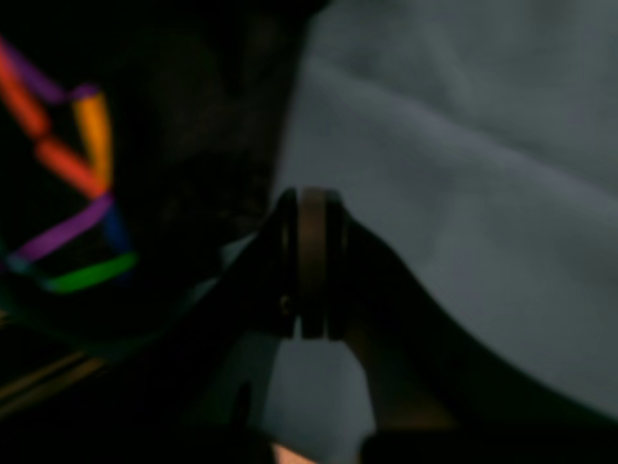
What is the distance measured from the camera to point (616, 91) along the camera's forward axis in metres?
0.17

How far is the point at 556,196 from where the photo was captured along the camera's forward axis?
163 millimetres

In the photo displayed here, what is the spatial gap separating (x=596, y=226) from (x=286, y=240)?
0.16 metres

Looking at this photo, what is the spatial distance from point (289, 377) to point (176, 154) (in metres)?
0.11

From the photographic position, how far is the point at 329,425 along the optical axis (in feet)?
0.52

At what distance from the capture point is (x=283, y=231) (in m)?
0.09

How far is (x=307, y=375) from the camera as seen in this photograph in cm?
15.9

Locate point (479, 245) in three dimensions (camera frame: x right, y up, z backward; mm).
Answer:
(79, -6, -162)

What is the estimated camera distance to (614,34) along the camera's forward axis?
0.17m

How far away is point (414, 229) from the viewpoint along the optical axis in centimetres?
16.2

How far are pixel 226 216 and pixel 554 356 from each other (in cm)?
16.3

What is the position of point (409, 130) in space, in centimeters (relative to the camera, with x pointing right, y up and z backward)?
(4.8, 4.8, -16.6)

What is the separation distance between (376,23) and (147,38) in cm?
10.5

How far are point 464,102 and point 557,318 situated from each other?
11.1cm

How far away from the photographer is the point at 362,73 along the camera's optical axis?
0.17 m

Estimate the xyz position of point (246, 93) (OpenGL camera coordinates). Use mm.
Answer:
(-28, 62, -158)

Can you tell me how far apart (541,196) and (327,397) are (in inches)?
5.39

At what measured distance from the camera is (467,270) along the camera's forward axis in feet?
0.53
